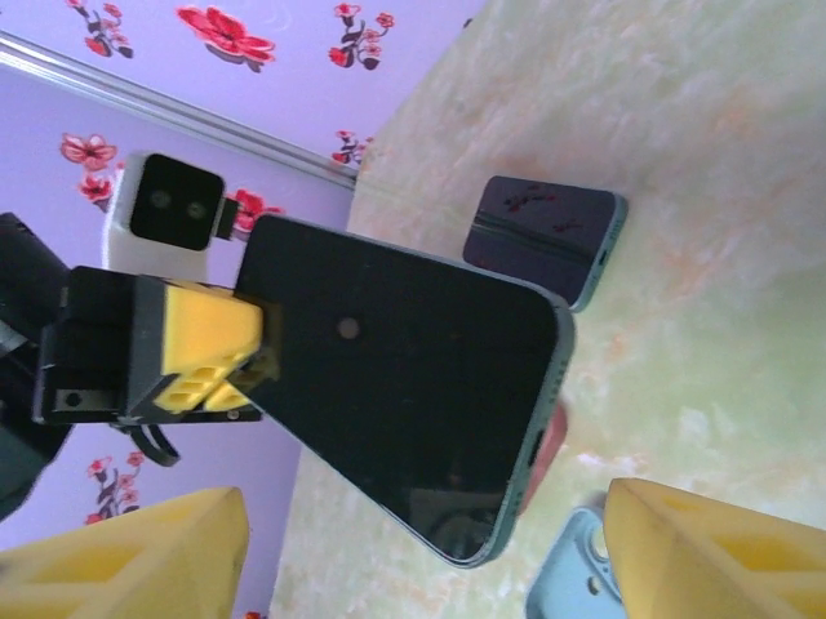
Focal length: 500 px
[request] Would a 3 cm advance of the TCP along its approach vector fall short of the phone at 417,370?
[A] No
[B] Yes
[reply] [B]
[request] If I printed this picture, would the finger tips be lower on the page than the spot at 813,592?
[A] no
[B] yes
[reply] [A]
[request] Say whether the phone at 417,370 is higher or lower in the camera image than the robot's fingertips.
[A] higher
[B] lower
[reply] [A]
